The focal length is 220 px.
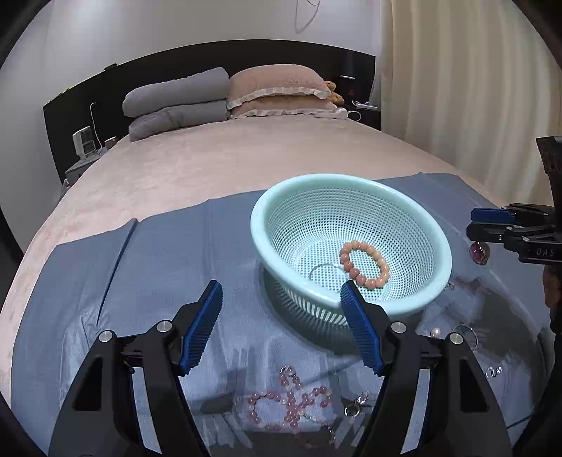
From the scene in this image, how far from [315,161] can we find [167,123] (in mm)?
941

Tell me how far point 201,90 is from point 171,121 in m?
0.244

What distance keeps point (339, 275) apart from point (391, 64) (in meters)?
2.044

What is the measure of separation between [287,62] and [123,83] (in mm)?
1325

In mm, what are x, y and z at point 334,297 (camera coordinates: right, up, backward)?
(39, -49, -147)

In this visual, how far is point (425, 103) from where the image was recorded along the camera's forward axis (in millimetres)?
1193

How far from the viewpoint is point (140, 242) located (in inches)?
12.42

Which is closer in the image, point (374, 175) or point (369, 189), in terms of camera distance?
point (369, 189)

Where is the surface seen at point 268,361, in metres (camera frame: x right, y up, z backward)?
(-0.012, -0.133, -0.190)

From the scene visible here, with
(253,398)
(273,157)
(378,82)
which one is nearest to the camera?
(253,398)

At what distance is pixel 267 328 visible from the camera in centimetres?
22.0

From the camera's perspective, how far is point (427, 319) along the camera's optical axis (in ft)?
0.718

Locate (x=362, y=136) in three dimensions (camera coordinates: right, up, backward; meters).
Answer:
(0.376, 0.425, -0.870)

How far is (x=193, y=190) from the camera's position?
455mm

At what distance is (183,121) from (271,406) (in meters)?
1.298

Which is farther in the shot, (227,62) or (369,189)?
(227,62)

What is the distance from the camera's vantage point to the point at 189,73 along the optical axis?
1172 mm

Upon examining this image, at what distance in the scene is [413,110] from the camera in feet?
4.352

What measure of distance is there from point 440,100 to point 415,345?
1.839m

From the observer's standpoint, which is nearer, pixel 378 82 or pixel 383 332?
pixel 383 332

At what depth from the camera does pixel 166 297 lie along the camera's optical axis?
240 mm

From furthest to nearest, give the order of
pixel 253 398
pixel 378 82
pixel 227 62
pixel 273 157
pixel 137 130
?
pixel 378 82 > pixel 227 62 > pixel 137 130 > pixel 273 157 > pixel 253 398

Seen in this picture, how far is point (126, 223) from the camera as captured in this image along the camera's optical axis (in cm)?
35.6
